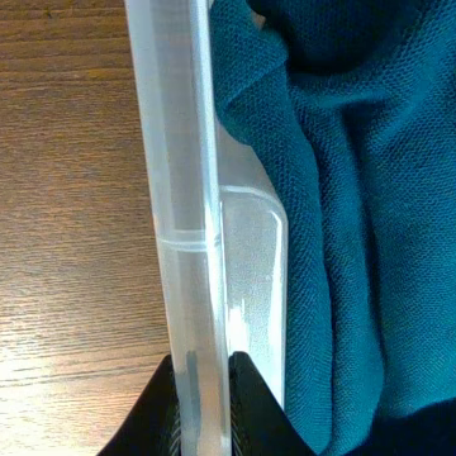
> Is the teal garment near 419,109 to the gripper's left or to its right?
Right, I think.
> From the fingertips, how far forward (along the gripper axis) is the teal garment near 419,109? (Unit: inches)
About 4 inches.
